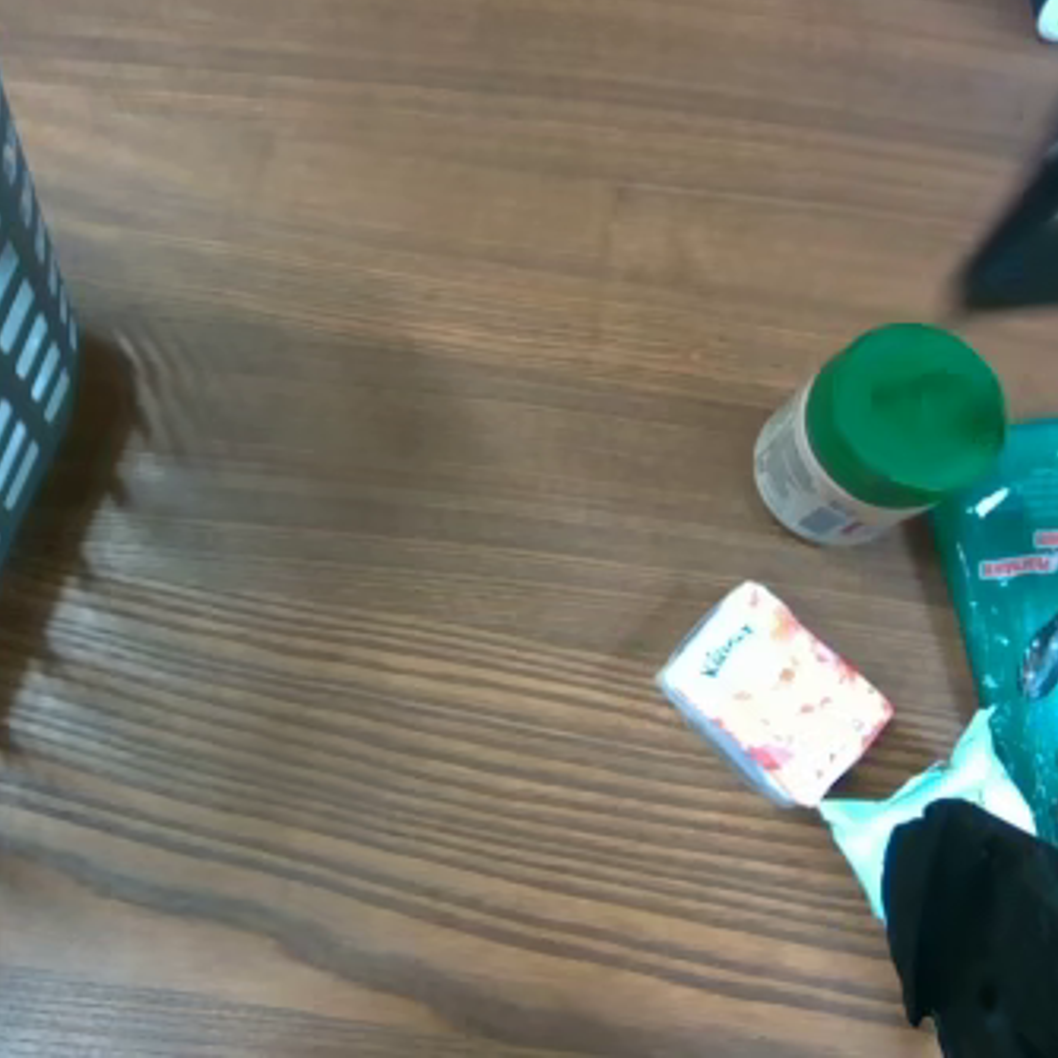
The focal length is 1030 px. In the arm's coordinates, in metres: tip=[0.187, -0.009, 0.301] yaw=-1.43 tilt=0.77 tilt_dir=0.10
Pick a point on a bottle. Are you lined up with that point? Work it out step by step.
Bottle: at (882, 435)
Spot straight below the gripper: (380, 830)
Error right in the image ≈ 0.176 m
Error up in the image ≈ 0.137 m
Image right, in the arm's axes = (cos(yaw), sin(yaw)) = (cos(-1.43), sin(-1.43)) = (0.140, -0.990)
Image up, in the arm's axes = (-sin(yaw), cos(yaw)) = (0.990, 0.140)
Move = error right * image right + error up * image up = 0.176 * (0.140, -0.990) + 0.137 * (0.990, 0.140) = (0.160, -0.155) m
Goal = tip + move = (0.187, -0.009) + (0.160, -0.155) = (0.347, -0.164) m
Distance to move = sqrt(0.160^2 + (-0.155)^2) = 0.223 m
Lined up (within 0.02 m)? 0.223 >= 0.02, so no
